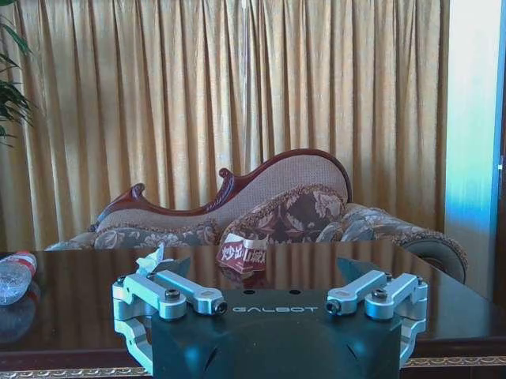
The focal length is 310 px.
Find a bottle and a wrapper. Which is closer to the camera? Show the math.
Bottle: at (13, 277), depth ~ 51.8 cm
Wrapper: at (242, 258), depth ~ 62.6 cm
Depths: 51.8 < 62.6
Closer to the camera: bottle
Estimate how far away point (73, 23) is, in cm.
239.0
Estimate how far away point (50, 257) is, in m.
0.767
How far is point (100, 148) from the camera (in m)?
2.513
